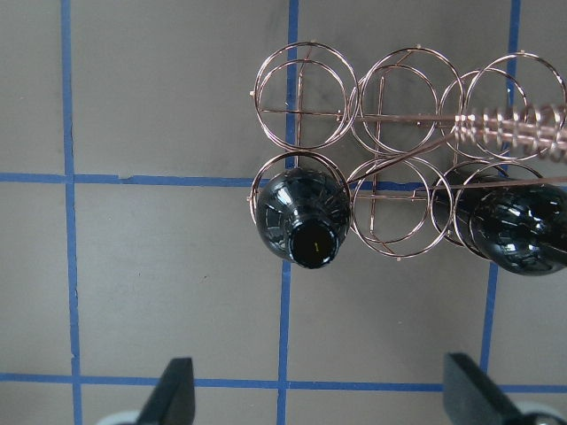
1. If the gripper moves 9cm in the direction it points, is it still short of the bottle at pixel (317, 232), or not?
No.
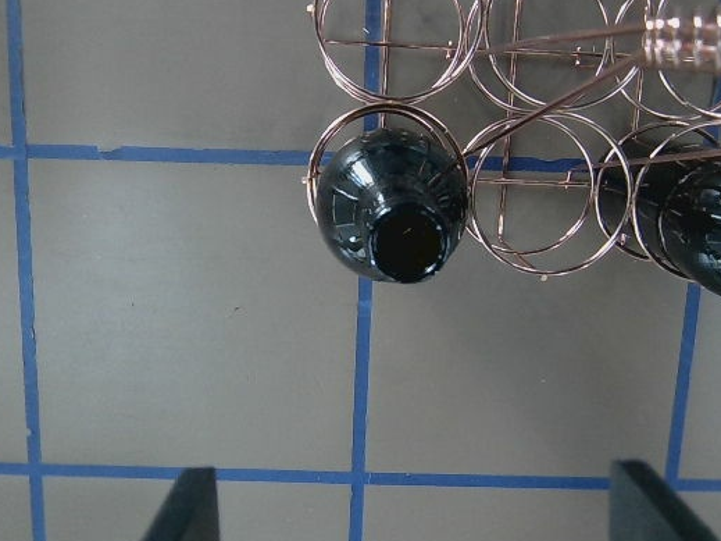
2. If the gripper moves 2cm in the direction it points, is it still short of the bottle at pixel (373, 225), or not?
Yes.
